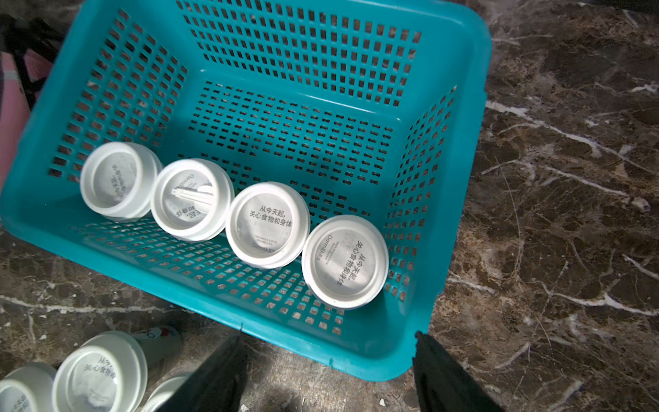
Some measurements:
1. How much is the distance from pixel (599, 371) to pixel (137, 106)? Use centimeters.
About 53.9 cm.
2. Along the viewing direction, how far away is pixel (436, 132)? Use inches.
About 7.7 in.
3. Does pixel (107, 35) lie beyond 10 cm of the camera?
Yes.
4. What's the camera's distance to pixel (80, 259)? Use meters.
About 0.175 m.
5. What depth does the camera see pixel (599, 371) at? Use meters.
About 0.226 m.
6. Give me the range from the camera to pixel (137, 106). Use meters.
About 0.252 m.
